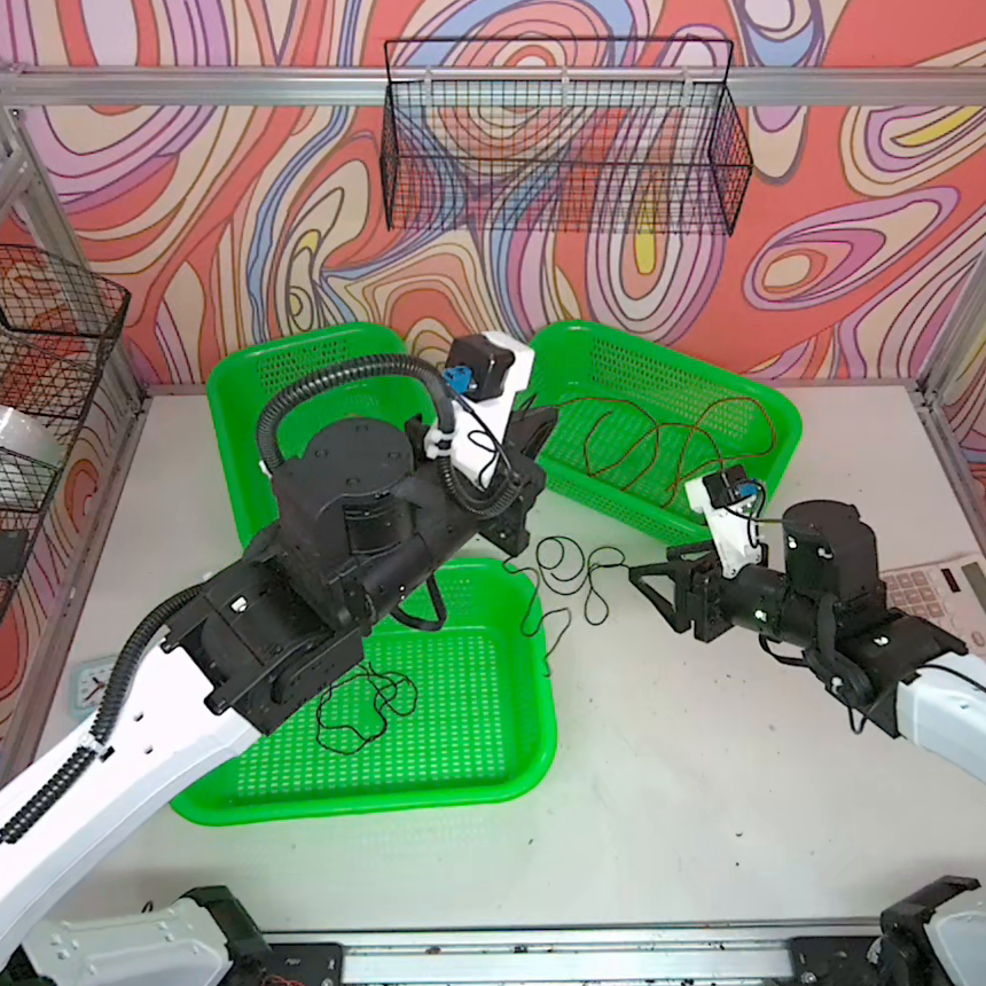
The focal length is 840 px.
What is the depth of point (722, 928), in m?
0.800
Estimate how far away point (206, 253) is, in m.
1.101
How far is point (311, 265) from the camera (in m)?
1.128
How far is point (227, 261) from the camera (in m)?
1.114
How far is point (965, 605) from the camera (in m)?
0.978
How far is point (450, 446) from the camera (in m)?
0.498
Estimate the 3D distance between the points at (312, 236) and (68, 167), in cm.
29.0
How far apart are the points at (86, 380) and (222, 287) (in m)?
0.374
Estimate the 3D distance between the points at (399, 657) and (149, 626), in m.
0.520
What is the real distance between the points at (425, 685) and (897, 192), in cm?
84.1
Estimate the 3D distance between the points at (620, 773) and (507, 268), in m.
0.656
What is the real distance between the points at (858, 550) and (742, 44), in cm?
60.9
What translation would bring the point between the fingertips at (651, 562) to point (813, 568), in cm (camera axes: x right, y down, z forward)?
9.3, -1.5, -17.8
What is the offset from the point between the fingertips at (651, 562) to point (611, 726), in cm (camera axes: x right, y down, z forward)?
-2.9, 18.5, 7.7
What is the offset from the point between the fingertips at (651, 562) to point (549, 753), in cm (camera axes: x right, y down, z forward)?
-10.3, 17.8, -3.3
